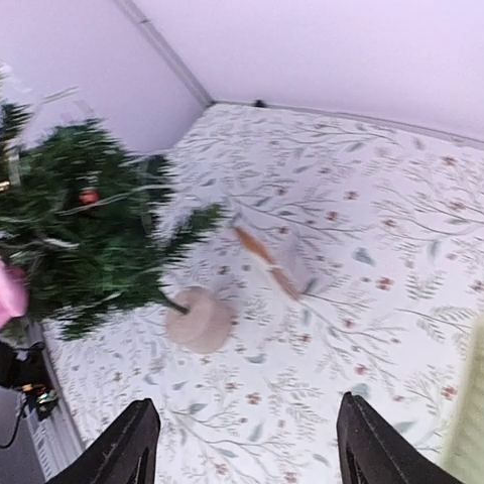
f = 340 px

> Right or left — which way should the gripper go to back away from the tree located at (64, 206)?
right
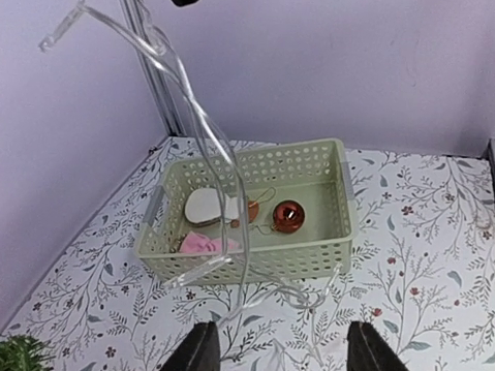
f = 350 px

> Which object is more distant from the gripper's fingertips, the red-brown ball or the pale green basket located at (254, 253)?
the red-brown ball
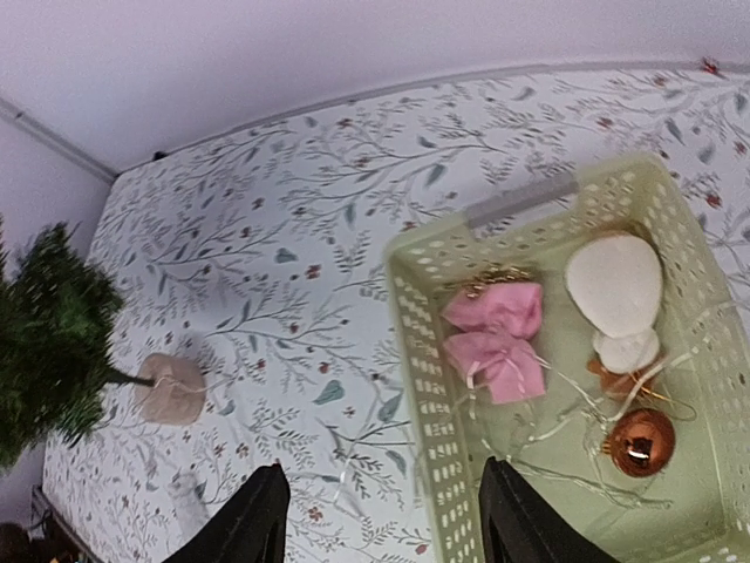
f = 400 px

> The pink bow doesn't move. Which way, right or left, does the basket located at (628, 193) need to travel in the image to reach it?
left
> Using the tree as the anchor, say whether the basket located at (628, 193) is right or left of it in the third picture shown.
right
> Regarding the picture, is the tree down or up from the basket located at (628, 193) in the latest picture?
down
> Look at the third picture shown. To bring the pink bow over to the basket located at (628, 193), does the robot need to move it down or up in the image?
up
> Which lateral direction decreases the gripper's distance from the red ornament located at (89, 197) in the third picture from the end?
left
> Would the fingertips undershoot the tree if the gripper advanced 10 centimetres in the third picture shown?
yes
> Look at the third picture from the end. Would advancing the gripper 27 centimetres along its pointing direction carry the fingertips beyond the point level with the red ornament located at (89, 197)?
yes
